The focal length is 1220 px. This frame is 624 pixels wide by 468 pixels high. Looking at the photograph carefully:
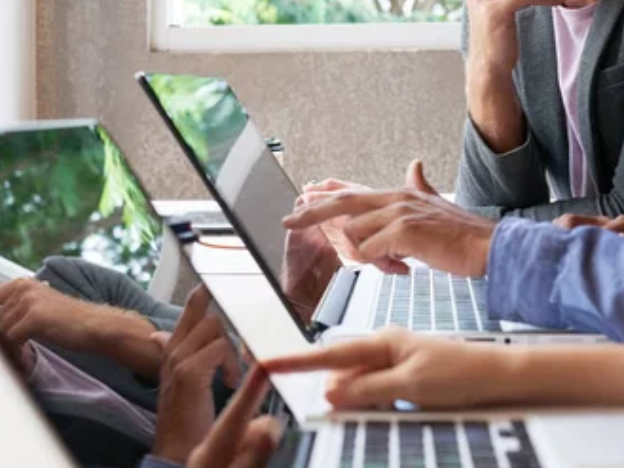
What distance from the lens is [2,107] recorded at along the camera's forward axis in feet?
9.68

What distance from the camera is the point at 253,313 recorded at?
1.25m

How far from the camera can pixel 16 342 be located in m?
0.63

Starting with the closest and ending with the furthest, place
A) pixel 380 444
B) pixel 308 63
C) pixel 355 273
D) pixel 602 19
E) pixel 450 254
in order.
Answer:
1. pixel 380 444
2. pixel 450 254
3. pixel 355 273
4. pixel 602 19
5. pixel 308 63

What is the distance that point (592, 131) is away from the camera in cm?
176

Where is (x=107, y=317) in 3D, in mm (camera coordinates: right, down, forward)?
(-120, 49, 717)

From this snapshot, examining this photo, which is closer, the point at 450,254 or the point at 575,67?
the point at 450,254

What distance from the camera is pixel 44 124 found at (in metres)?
0.85

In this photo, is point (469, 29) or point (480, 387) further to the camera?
point (469, 29)

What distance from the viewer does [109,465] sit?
1.91ft

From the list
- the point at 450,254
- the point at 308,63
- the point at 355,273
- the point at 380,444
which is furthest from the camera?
the point at 308,63

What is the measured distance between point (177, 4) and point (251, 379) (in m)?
2.55

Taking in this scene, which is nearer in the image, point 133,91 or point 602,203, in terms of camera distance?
point 602,203

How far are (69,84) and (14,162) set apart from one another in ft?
8.01

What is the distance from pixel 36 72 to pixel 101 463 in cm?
269

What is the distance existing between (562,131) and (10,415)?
1.19 metres

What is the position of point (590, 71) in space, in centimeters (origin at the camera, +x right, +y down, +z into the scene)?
(39, -23, 173)

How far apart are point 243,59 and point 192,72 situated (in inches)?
5.2

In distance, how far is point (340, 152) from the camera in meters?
3.11

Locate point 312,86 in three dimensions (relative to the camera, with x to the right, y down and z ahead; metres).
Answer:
(0.00, -0.37, 3.08)

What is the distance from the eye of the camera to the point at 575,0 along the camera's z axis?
189 cm

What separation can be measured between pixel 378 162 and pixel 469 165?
1226mm

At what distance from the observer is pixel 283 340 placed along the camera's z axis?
1107 millimetres
